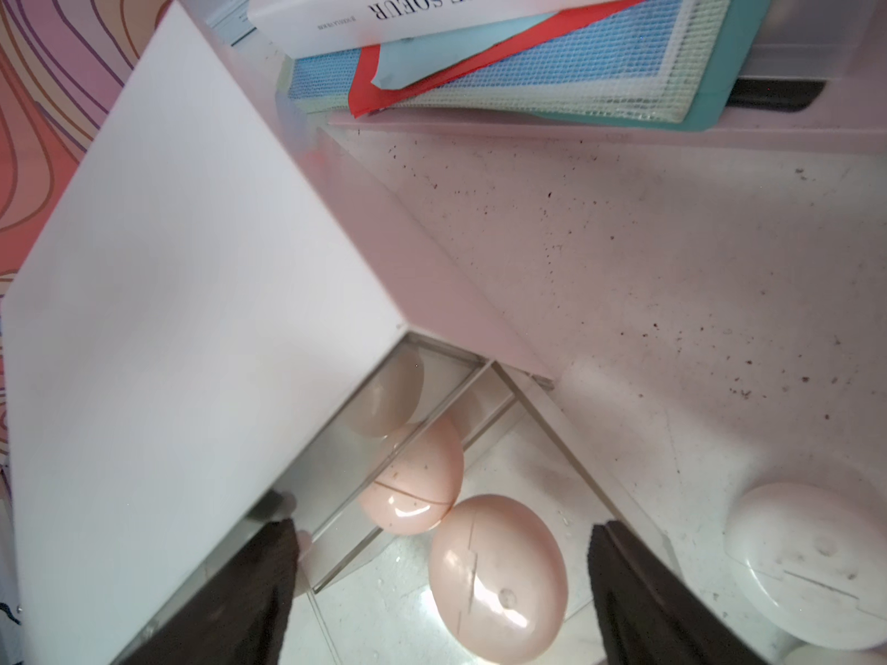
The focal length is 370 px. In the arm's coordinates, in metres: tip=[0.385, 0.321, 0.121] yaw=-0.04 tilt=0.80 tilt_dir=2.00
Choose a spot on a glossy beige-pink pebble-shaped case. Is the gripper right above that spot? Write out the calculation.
Glossy beige-pink pebble-shaped case: pixel (498, 576)
Spot straight below the gripper: (499, 514)
Error right in the picture ≈ 0.001 m
Error up in the picture ≈ -0.017 m
Picture right, in the arm's axes = (cos(yaw), sin(yaw)) = (cos(-0.04), sin(-0.04)) = (0.999, -0.040)
Picture up, in the arm's axes = (-sin(yaw), cos(yaw)) = (0.040, 0.999)
Move = error right · picture right + error up · picture up = 0.001 · (0.999, -0.040) + (-0.017) · (0.040, 0.999) = (0.000, -0.017) m
Goal = tip + move = (0.385, 0.321) + (0.000, -0.017) = (0.385, 0.304) m
Distance to move = √(0.000² + (-0.017)²) = 0.017 m
Lined up (within 0.02 m)? 0.017 < 0.02, so yes
